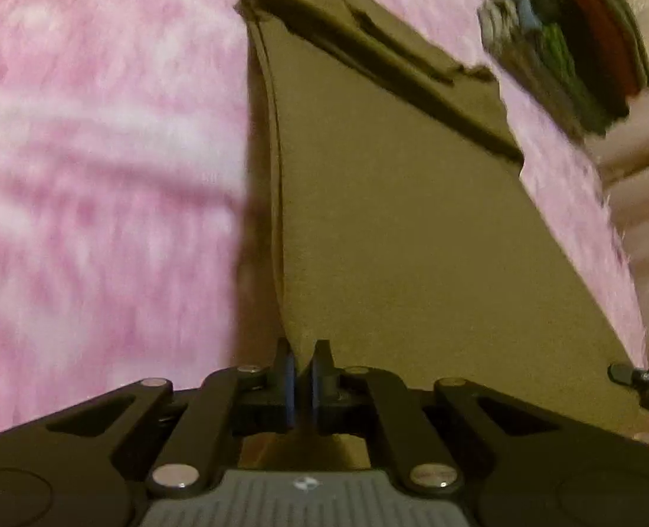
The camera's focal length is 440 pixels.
**Question:** checking depth order, the surface at column 269, row 71 or the surface at column 74, row 160 nearer the camera? Format: JSON
**Answer:** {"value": "surface at column 74, row 160"}

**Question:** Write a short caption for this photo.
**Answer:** Gripper at an olive garment on pink bedding

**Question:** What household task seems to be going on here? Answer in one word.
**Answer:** Folding

**Question:** I'd like to know which is nearer the camera: the surface at column 121, row 266 or the surface at column 521, row 92. Format: JSON
**Answer:** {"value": "surface at column 121, row 266"}

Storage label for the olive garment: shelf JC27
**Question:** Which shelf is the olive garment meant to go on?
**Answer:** Shelf JC27

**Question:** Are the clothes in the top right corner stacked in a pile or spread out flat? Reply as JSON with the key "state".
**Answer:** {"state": "stacked in a pile"}

**Question:** If you measured straight from the surface at column 521, row 92 to the pink blanket seen at column 17, row 132 with a ruler, what would you get (centimeters)? Format: JSON
**Answer:** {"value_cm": 77.6}

